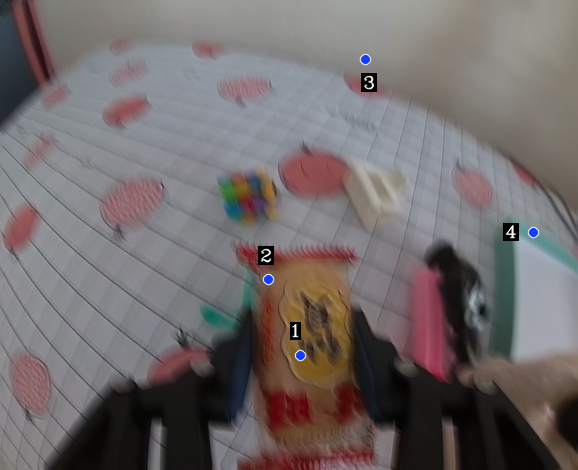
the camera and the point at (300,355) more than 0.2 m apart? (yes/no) no
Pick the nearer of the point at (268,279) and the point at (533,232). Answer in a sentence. Looking at the point at (268,279) and the point at (533,232), the camera sits closer to the point at (268,279).
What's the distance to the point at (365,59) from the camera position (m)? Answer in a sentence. Measured from the camera, the point at (365,59) is 0.388 m away.
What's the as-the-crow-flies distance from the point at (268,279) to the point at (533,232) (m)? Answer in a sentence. As the crow flies, the point at (268,279) to the point at (533,232) is 0.301 m.
